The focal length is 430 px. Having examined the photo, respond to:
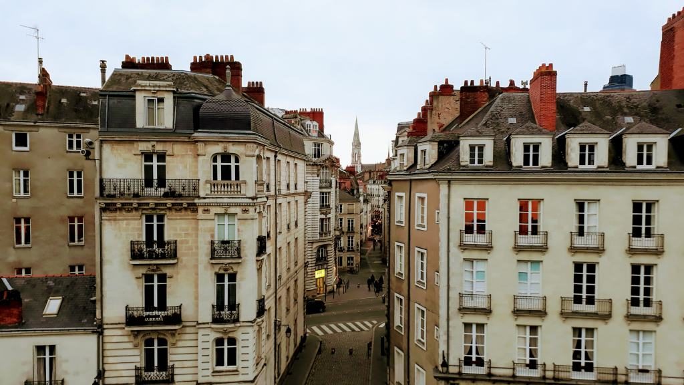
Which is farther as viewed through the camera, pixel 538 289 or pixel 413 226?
pixel 413 226

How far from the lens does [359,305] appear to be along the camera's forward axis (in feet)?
188

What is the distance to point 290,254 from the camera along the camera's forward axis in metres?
39.2

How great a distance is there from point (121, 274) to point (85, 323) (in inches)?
155

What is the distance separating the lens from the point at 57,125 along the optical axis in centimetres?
3478

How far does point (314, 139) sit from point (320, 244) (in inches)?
587

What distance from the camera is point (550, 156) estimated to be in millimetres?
24594

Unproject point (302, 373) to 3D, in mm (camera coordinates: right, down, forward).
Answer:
(-3458, 15780, 37000)

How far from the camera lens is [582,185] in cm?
2428

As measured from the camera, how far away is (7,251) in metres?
33.8

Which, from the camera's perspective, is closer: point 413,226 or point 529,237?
point 529,237

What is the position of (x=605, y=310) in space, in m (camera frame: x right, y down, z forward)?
(14.88, 6.66, 24.02)

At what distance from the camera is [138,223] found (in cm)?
2594

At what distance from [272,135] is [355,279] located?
155ft

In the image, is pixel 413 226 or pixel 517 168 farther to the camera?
pixel 413 226

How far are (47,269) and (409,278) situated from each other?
1156 inches

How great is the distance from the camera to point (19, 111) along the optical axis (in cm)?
3466

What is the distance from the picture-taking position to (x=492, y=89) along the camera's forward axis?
35.8 meters

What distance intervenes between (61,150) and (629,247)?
41.2 m

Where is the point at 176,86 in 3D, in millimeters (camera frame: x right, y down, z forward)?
(-10394, -6657, 26734)

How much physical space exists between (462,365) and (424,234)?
8.17 m
